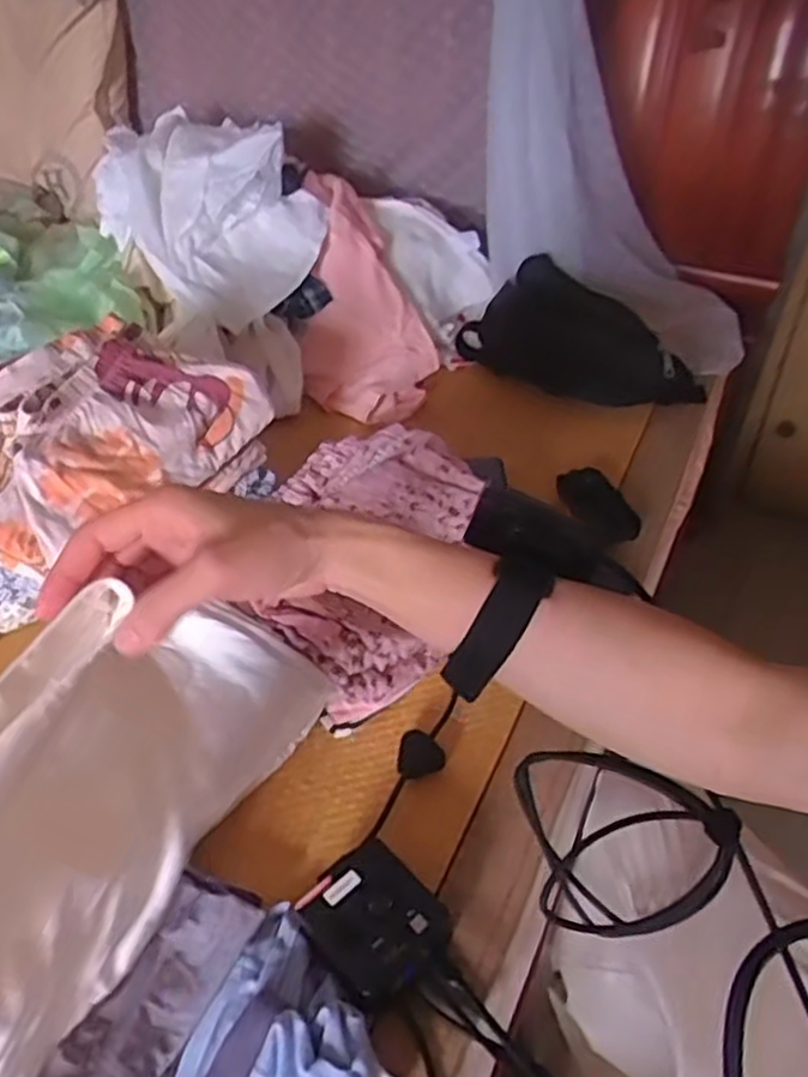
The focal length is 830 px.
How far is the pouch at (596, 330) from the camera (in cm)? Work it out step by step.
Opposite edges: (511, 279), (702, 402)
Physical size ≈ 29.2 cm
Size in pixels = √((702 − 511)² + (402 − 279)²) = 227 px
Depth = focal length × physical size / size in pixels = 830 × 29.2 / 227 = 106.8 cm
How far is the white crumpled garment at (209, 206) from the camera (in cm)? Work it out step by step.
Opposite edges: (99, 219), (326, 219)
Physical size ≈ 30.7 cm
Size in pixels = 326 − 99 = 227 px
Depth = focal length × physical size / size in pixels = 830 × 30.7 / 227 = 112.3 cm
